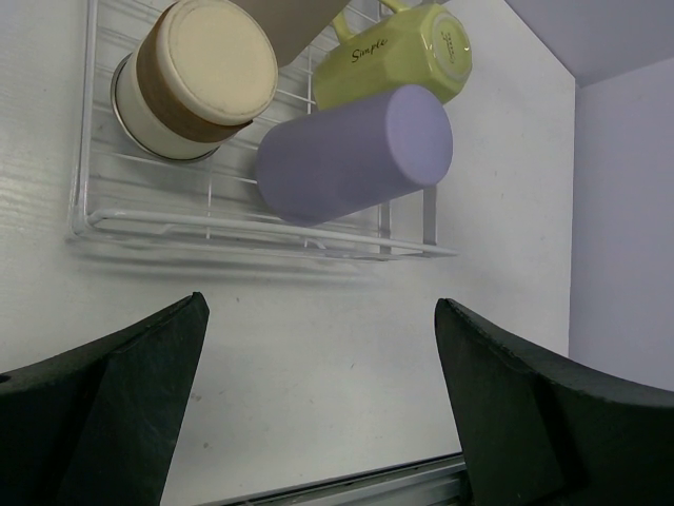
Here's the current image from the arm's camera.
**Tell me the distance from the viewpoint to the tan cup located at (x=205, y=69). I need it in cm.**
The camera is 20.5 centimetres from the tan cup located at (x=205, y=69).

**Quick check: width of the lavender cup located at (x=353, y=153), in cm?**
Roughly 6.6 centimetres.

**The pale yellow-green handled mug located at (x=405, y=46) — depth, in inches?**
Depth: 11.0 inches.

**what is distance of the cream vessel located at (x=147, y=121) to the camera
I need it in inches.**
It's 9.3 inches away.

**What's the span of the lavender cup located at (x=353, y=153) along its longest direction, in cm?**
Somewhere around 14.6 centimetres.

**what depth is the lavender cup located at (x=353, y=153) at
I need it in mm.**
Close to 244 millimetres.

